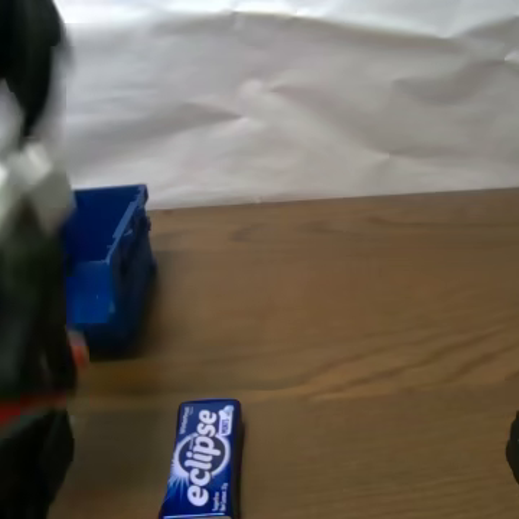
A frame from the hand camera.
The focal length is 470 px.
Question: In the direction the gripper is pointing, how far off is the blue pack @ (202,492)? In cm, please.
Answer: The blue pack @ (202,492) is 9 cm ahead.

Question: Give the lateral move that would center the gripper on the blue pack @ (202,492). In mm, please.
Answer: 50 mm left.

